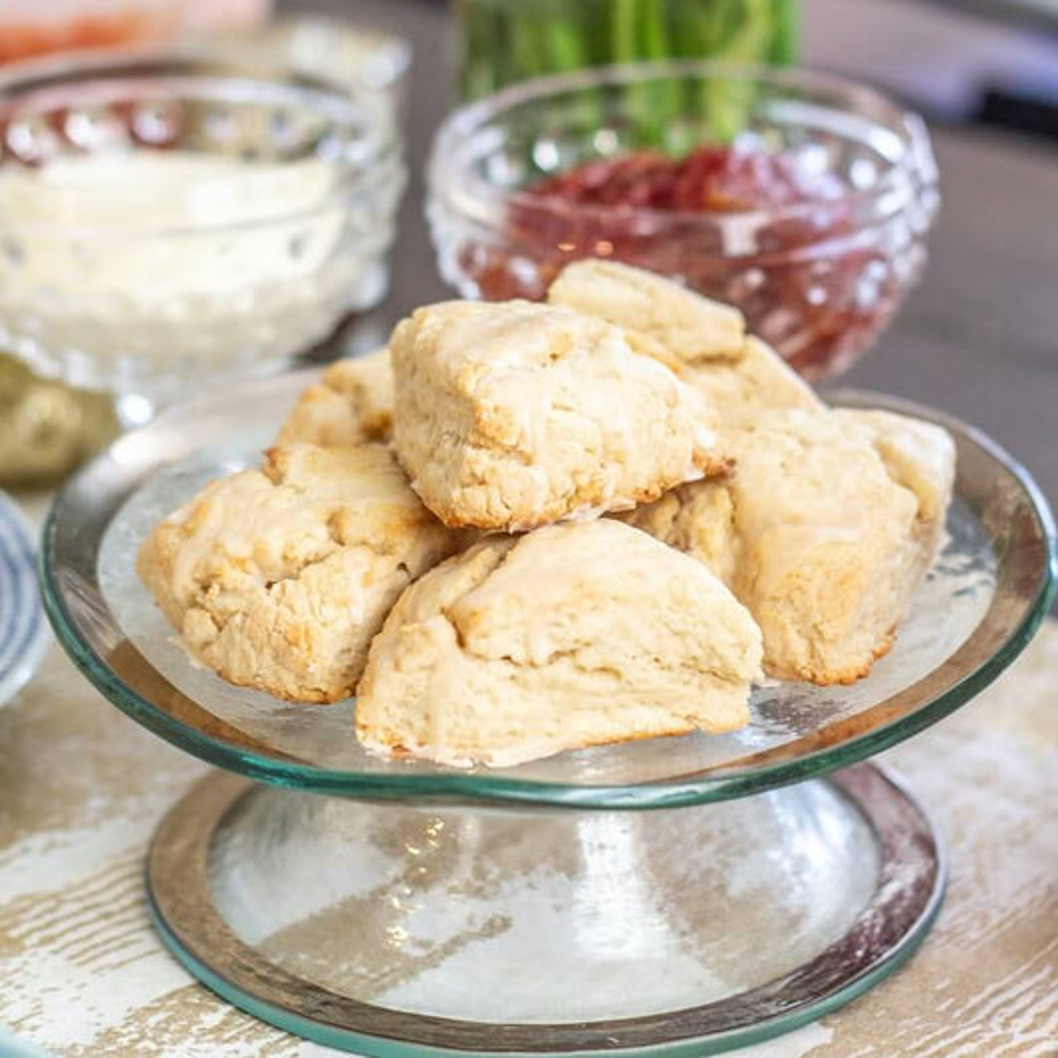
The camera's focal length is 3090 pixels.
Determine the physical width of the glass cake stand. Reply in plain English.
Looks like 184 millimetres.
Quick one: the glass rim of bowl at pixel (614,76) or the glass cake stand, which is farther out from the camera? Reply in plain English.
I think the glass rim of bowl.
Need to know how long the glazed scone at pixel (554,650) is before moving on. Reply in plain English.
close to 76 millimetres
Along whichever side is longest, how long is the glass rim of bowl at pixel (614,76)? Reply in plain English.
Around 145 millimetres, longest side.
